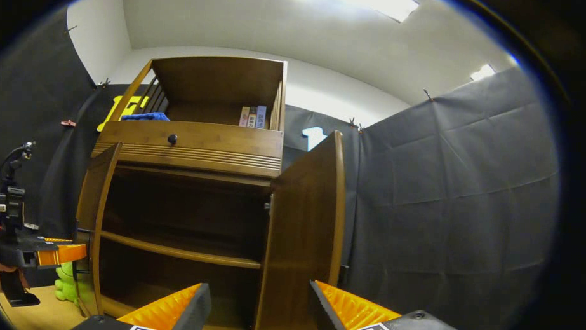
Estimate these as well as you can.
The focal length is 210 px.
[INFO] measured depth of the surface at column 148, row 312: 6 cm.
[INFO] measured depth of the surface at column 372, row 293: 81 cm.
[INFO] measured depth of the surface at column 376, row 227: 101 cm.
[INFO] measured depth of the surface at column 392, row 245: 87 cm.
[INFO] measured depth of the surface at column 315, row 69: 207 cm.
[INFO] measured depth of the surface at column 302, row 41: 179 cm.
